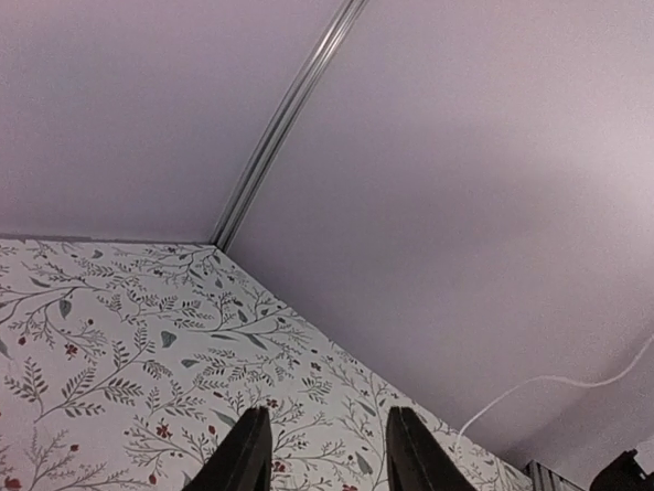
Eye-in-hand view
1. what depth is the point at (177, 188) at
[centimeters]
58.7
2. Next: depth of the point at (350, 4) minus depth of the point at (90, 277). [centimeters]
25.4
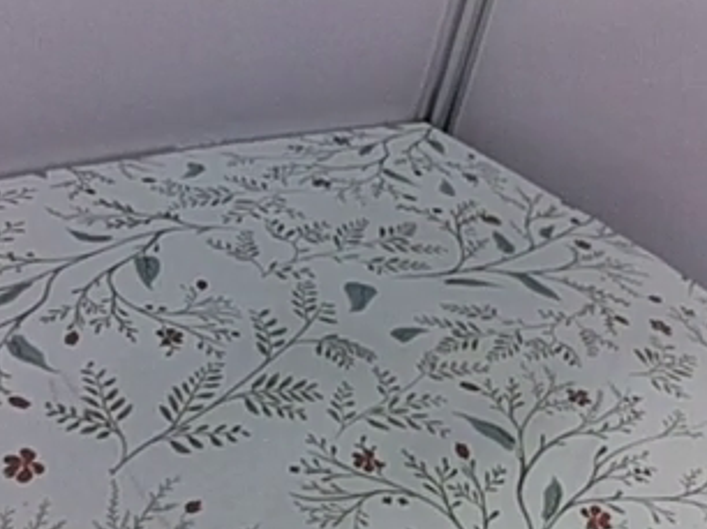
3. what depth is the point at (26, 155) at
[centimeters]
50.8
